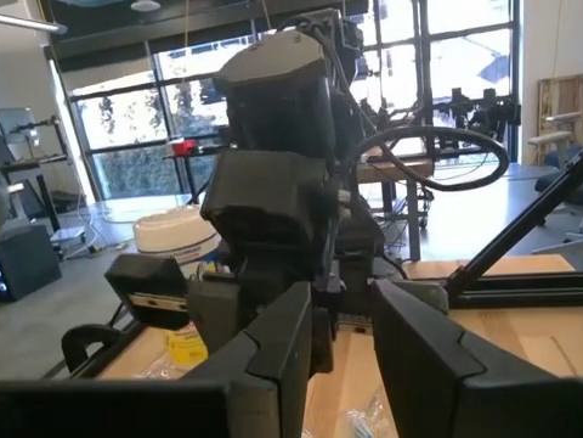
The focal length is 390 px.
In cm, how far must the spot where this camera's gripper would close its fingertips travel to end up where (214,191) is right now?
9.7

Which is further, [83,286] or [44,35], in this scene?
[44,35]

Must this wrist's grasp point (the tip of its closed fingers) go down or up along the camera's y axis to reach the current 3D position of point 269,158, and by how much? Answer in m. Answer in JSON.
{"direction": "up", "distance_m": 0.048}

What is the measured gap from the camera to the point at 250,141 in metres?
0.225

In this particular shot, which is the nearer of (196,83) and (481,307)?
(481,307)

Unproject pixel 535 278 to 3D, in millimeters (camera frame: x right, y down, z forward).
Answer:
(381, 92, 594)

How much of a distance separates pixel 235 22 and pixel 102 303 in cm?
335.7

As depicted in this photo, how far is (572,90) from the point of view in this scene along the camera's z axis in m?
3.766

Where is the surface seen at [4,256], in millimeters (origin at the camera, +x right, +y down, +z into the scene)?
(-2217, 287, 3106)

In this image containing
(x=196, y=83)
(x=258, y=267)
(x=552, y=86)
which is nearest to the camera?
(x=258, y=267)

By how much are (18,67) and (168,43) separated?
6.050ft

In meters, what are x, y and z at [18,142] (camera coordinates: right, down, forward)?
(-2.654, -0.739, 3.922)

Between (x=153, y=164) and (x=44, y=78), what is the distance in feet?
5.798

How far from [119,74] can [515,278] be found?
5430 mm

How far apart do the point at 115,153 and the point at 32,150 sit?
4.405 ft

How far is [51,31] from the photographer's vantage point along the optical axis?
4863 mm

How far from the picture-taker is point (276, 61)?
0.686ft

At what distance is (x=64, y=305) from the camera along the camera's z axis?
9.685 ft

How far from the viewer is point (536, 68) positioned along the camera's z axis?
383.6 centimetres

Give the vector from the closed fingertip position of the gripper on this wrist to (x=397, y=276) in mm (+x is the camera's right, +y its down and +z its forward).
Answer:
(163, 76, 541)

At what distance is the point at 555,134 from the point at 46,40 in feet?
19.044

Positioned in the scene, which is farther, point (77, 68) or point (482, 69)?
point (77, 68)

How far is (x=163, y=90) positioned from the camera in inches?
194.81

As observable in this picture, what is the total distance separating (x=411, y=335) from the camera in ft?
0.246

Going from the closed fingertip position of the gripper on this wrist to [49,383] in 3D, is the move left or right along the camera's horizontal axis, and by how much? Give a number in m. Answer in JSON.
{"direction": "left", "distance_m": 0.037}

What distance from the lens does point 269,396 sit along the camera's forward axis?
4.9 centimetres

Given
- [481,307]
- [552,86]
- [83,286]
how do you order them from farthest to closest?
[552,86] → [83,286] → [481,307]
